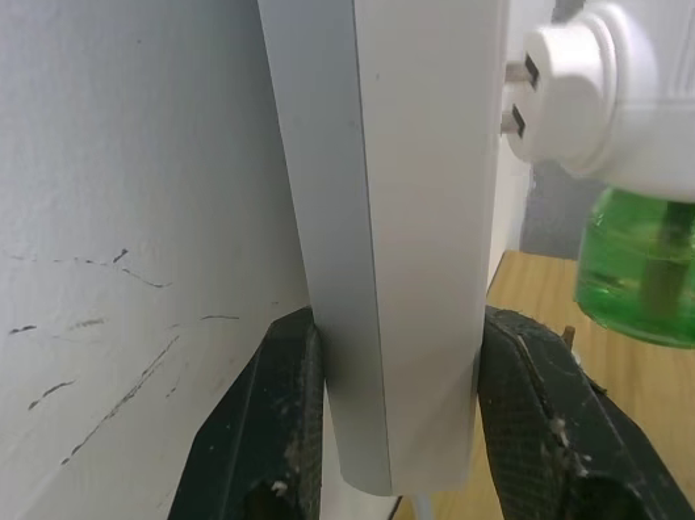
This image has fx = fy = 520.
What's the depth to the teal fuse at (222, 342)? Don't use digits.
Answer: teal fuse not visible
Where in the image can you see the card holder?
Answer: no card holder in view
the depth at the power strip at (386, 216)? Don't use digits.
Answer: seven centimetres
